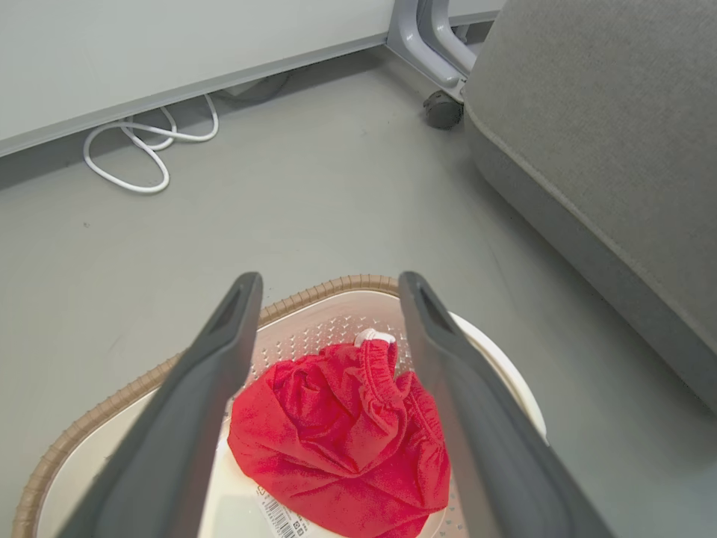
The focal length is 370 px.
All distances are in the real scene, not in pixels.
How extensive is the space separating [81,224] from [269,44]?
1.158 feet

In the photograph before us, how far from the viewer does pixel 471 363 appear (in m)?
0.073

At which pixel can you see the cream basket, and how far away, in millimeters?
[89, 426], 210 millimeters

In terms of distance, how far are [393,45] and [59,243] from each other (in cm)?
59.5

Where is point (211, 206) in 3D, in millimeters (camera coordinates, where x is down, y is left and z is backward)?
(-84, 197, -483)

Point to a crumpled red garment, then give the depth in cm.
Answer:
(342, 433), 29.7 cm

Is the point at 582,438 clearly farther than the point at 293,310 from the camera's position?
Yes

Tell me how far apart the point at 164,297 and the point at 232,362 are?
1.264 ft

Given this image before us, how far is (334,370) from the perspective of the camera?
30.6cm

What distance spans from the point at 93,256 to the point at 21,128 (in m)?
0.170

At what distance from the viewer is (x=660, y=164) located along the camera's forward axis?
31.3 cm

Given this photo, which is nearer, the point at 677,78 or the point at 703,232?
the point at 677,78

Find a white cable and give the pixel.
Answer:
(140, 142)

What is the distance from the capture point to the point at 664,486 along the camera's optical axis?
389 mm

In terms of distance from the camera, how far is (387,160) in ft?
1.880

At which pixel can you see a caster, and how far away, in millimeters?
(443, 108), 605 millimeters

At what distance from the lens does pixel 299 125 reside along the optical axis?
22.99 inches

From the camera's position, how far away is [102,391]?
0.356m

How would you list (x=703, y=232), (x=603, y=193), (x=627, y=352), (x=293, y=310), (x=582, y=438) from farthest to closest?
(x=627, y=352) → (x=582, y=438) → (x=603, y=193) → (x=703, y=232) → (x=293, y=310)

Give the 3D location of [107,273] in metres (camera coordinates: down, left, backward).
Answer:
(0.006, 0.297, -0.416)

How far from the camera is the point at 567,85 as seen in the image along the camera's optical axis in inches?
13.76
